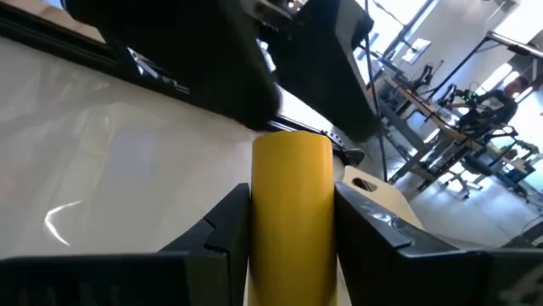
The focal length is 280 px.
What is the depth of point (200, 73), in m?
0.075
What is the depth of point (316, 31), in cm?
13.8
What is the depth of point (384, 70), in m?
4.011
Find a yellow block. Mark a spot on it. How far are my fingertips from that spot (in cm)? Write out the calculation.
Where the fingertips would meet: pixel (297, 197), depth ≈ 10.9 cm
Yellow block: pixel (293, 250), depth ≈ 8.2 cm
Ahead = object depth - fingertip depth = 8.2 - 10.9 = -2.7 cm
Right of the fingertips ≈ -0.4 cm
Down from the fingertips ≈ 1.1 cm
Straight-line distance = √(ahead² + right² + down²) = √((-2.7)² + (-0.4)² + 1.1²) = 2.9 cm
